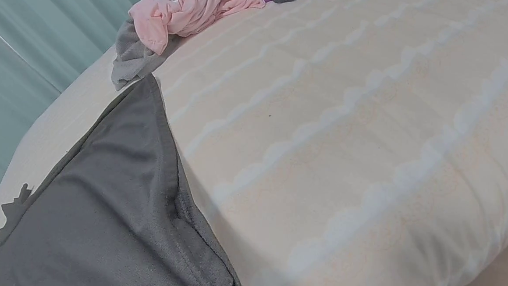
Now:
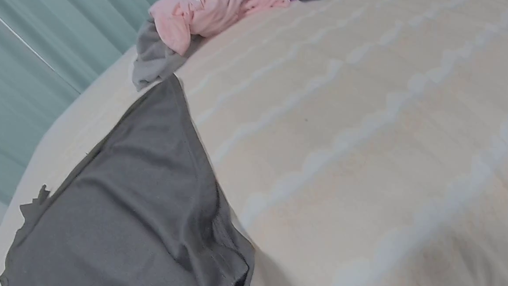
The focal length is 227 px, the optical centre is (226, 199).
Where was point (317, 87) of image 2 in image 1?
[282, 85]
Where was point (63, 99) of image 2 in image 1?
[46, 100]
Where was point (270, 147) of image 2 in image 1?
[236, 140]
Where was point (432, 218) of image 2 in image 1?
[380, 200]
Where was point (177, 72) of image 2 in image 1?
[154, 71]
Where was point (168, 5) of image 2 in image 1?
[147, 6]
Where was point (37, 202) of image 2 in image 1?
[18, 201]
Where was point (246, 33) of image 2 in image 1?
[222, 34]
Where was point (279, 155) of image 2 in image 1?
[244, 148]
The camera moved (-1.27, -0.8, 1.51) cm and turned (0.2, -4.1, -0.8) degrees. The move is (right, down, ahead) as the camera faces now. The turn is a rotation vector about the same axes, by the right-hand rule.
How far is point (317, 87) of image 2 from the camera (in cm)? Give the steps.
Match in image 1: (282, 85)
Lens distortion: too large to triangulate
Estimated depth ≈ 19.1 cm
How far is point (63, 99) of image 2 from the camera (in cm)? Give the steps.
Match in image 1: (46, 100)
Lens distortion: too large to triangulate
Estimated depth ≈ 139.8 cm
